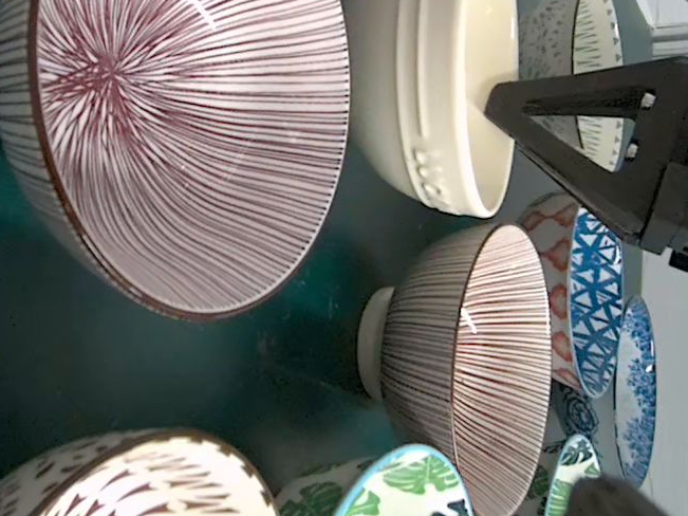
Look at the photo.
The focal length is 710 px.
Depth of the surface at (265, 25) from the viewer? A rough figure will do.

20 cm, roughly.

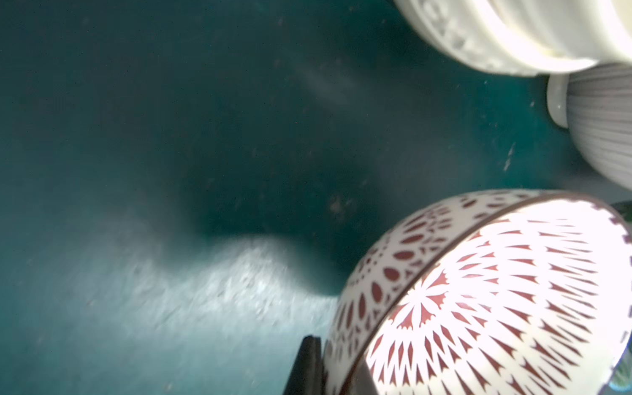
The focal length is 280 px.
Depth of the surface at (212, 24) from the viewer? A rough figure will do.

10 cm, roughly.

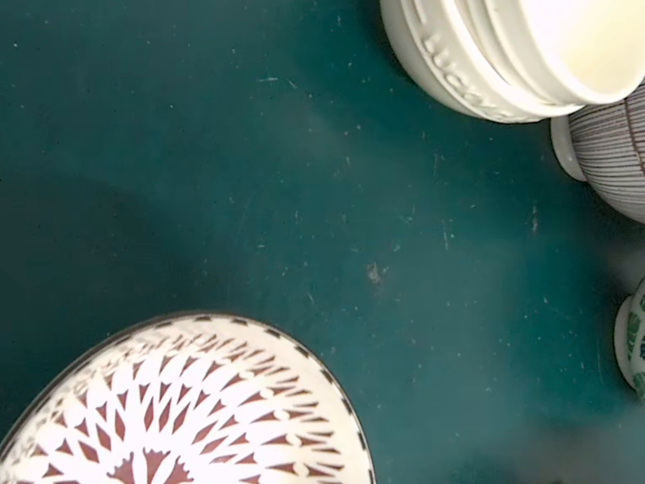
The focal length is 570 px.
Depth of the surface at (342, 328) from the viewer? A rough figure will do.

24 cm, roughly.

